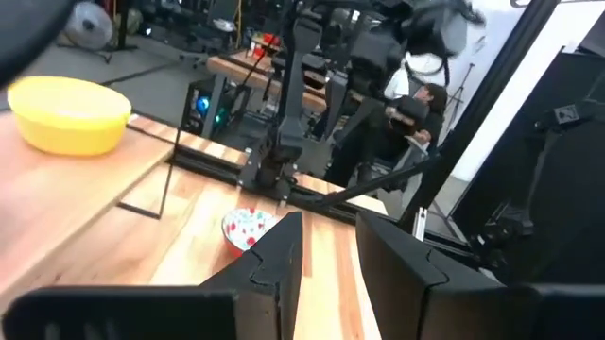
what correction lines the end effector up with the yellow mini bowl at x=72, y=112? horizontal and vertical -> 268 millimetres to the left and 4 millimetres up
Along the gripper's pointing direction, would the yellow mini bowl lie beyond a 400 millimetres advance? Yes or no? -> no
